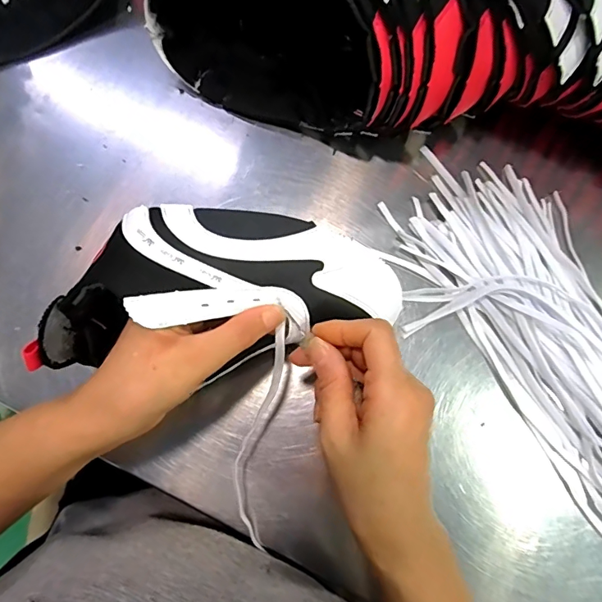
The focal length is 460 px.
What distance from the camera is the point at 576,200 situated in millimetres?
456

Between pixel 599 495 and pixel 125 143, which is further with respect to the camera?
pixel 125 143

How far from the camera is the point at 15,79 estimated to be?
1.400 feet

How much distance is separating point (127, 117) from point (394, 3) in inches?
9.89

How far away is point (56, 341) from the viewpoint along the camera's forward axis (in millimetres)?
278

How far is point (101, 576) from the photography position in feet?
0.705

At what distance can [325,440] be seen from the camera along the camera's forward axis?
247 mm

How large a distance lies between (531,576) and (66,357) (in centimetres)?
37.1

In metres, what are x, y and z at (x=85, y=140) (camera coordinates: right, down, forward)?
(-0.194, -0.145, 0.414)

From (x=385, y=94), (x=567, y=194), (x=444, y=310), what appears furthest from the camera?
(x=567, y=194)

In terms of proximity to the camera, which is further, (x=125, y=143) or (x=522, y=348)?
(x=125, y=143)

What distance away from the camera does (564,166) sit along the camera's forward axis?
449 millimetres

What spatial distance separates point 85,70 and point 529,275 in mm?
435

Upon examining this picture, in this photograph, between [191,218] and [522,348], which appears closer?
[191,218]

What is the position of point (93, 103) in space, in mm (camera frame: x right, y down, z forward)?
(-191, -182, 422)

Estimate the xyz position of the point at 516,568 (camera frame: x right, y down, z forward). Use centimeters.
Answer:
(16.3, 20.3, 34.8)

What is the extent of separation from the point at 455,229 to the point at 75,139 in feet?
1.131

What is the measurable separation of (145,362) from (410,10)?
0.283 metres

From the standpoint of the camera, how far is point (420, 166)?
40.9cm

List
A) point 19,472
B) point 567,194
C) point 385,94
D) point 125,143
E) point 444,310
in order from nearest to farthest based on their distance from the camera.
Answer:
1. point 19,472
2. point 385,94
3. point 444,310
4. point 125,143
5. point 567,194

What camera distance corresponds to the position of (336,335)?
0.264m

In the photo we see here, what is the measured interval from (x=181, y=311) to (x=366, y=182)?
0.227 m

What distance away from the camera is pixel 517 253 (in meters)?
0.377
